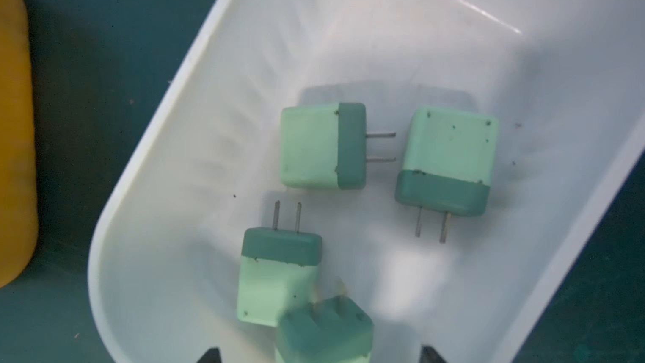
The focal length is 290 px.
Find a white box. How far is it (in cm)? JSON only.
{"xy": [567, 50], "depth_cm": 13.7}
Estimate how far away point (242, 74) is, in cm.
14.9
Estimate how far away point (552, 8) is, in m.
0.14
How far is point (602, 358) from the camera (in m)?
0.15
